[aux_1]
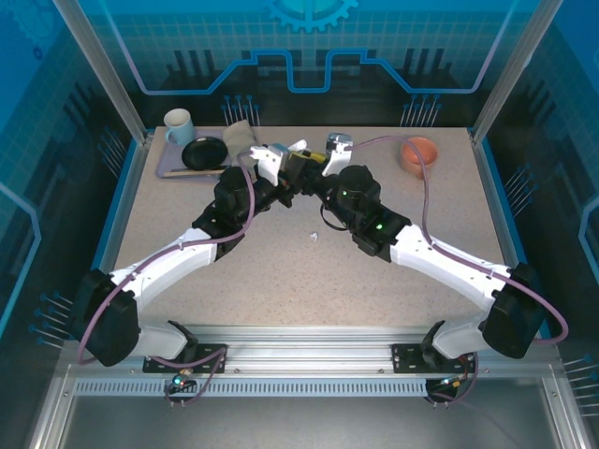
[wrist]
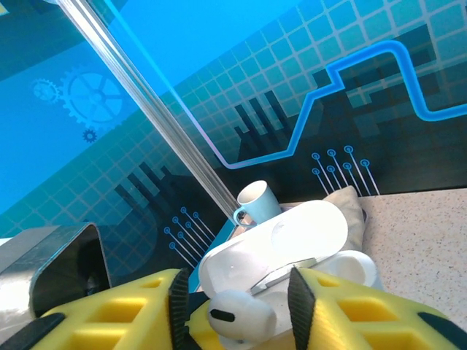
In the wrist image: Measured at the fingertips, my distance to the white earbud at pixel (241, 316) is one centimetre.
